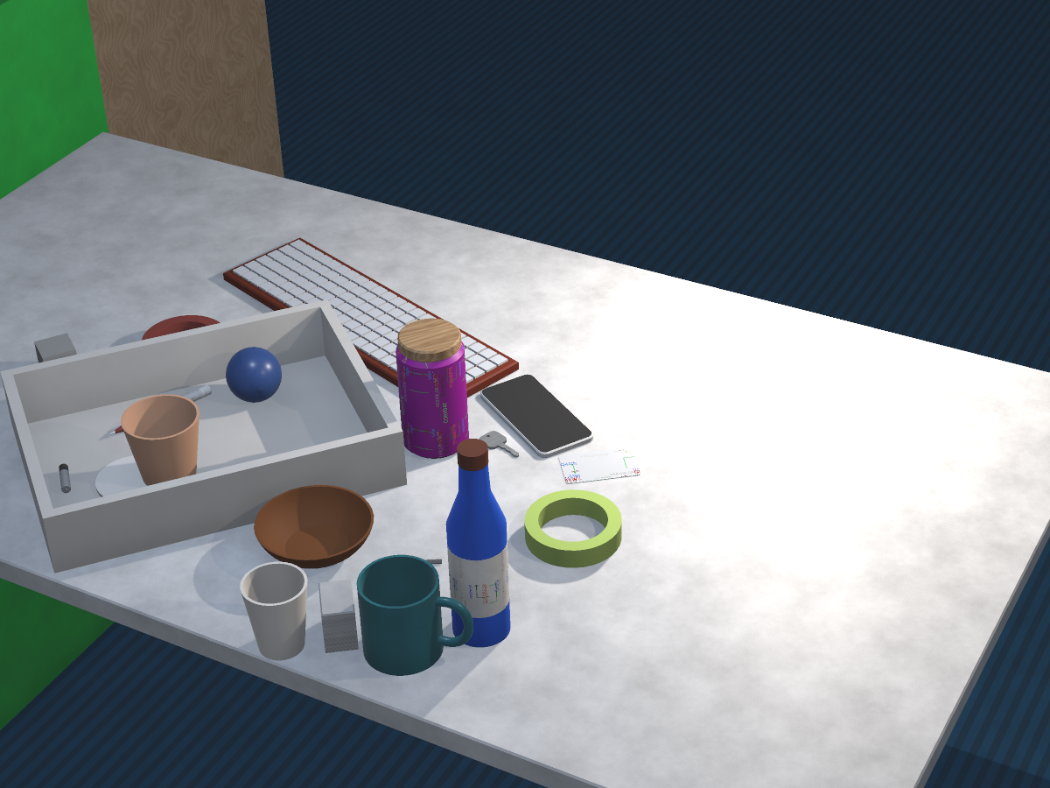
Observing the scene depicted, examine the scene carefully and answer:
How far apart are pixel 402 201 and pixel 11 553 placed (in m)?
2.460

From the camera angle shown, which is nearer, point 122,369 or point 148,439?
point 148,439

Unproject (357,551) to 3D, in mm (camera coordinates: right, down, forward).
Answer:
(-182, 171, 2098)

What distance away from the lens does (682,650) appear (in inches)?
77.02

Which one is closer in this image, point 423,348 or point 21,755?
point 423,348

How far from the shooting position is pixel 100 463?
88.02 inches

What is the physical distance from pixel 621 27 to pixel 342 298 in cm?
291.8

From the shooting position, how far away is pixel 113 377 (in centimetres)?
231.4

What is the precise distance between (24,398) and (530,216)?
2240mm

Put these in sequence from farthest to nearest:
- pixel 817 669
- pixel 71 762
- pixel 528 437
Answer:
1. pixel 71 762
2. pixel 528 437
3. pixel 817 669

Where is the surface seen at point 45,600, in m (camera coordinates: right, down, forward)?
(-0.773, 0.332, 3.107)

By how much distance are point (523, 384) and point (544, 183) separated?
7.368 ft

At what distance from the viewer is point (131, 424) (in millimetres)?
2182

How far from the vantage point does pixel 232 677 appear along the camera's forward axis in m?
3.179

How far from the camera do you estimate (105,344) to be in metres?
2.448

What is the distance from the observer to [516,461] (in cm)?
222.3

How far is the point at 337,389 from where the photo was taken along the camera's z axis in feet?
7.702

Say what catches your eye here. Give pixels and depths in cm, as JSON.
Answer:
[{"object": "ball", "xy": [254, 375], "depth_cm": 228.6}, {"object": "mug", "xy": [407, 627], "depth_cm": 190.0}]
